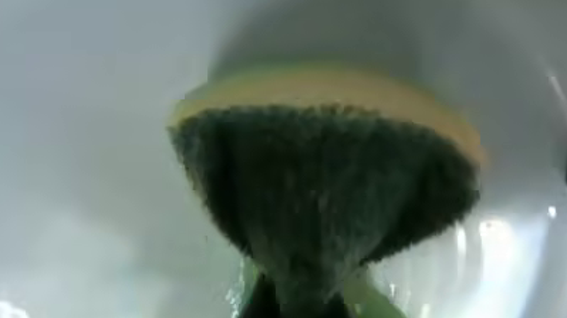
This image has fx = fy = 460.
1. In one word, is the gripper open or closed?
Closed
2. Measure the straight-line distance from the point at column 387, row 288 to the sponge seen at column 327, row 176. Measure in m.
0.054
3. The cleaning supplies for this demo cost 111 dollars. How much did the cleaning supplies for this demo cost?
111 dollars
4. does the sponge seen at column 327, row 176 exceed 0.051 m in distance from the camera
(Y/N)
Y
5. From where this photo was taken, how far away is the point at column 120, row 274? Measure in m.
0.106
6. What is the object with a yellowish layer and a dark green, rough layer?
A scouring sponge
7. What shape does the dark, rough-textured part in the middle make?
It fans out like a mushroom cap, wide at the top and narrow at the bottom.
